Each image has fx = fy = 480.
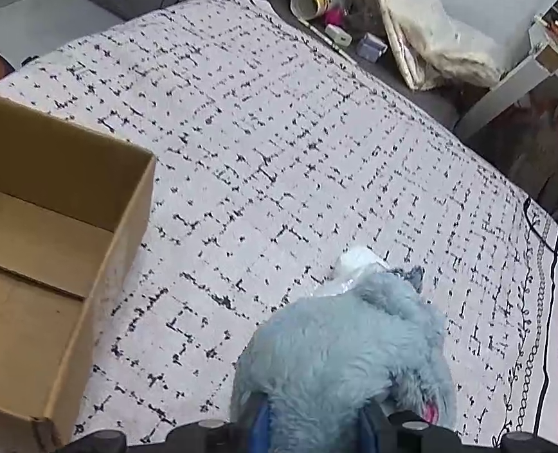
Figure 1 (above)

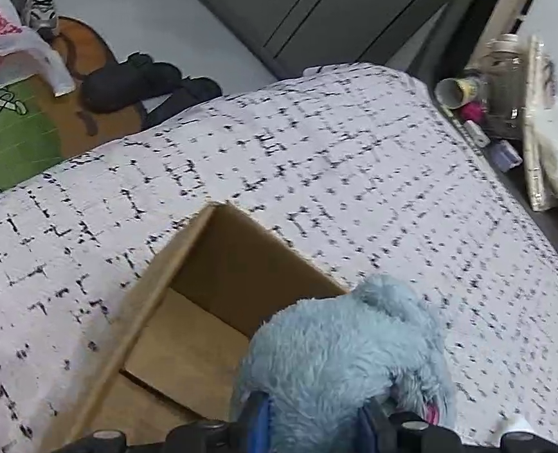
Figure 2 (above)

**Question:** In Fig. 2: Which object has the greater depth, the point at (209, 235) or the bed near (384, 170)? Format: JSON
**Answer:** {"answer": "bed near (384, 170)"}

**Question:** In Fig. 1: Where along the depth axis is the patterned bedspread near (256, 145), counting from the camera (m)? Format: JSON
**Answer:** {"answer_m": 0.496}

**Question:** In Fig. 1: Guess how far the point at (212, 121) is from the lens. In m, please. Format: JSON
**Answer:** {"answer_m": 0.496}

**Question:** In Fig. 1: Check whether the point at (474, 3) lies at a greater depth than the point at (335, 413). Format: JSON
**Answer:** {"answer": true}

